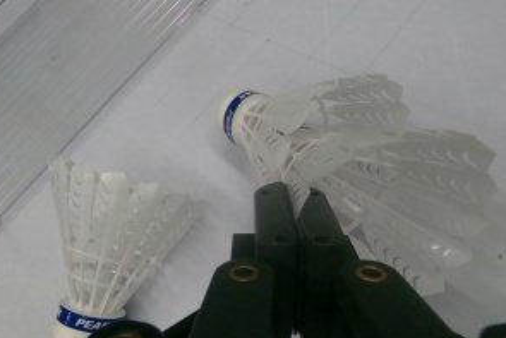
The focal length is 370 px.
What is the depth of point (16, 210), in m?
0.21
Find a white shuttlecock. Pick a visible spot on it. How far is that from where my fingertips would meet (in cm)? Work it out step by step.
Where the fingertips would meet: at (285, 234), depth ~ 11.2 cm
White shuttlecock: at (326, 139), depth ~ 12.2 cm
Forward = object depth - fingertip depth = 12.2 - 11.2 = 1.0 cm
Right of the fingertips ~ 1.4 cm
Down from the fingertips ~ -3.0 cm
Total distance = sqrt(forward**2 + right**2 + down**2) = sqrt(1.0**2 + 1.4**2 + (-3.0)**2) = 3.5 cm
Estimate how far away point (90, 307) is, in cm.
14.1
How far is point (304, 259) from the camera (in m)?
0.08
